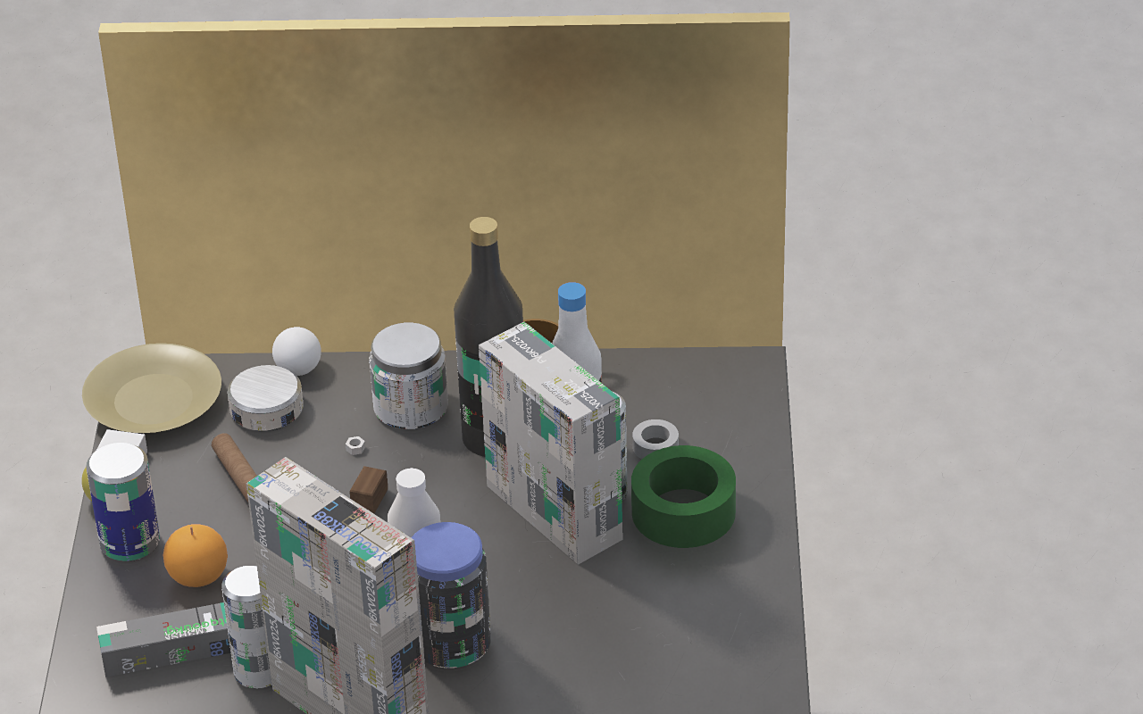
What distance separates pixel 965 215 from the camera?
204.56 inches

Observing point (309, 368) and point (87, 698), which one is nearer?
point (87, 698)

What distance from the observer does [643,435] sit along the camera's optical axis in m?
3.398

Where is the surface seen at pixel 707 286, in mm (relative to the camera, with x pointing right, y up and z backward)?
(172, 88, -3785)

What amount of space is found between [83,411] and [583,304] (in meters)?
1.798

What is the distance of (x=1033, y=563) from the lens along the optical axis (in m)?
4.523

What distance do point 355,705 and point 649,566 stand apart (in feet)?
1.333

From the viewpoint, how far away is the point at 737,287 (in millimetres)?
3785

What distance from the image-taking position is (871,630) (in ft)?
14.511

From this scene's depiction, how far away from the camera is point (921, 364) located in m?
4.890

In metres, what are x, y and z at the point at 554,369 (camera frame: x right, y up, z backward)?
(-0.018, -0.013, -3.188)

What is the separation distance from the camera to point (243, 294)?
149.67 inches

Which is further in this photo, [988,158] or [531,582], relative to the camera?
[988,158]

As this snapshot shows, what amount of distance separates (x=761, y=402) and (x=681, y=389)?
9.4 cm

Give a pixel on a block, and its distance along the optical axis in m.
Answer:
(370, 488), 3.312 m

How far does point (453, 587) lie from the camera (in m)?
3.057

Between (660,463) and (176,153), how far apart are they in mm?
773

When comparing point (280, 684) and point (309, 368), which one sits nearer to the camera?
point (280, 684)
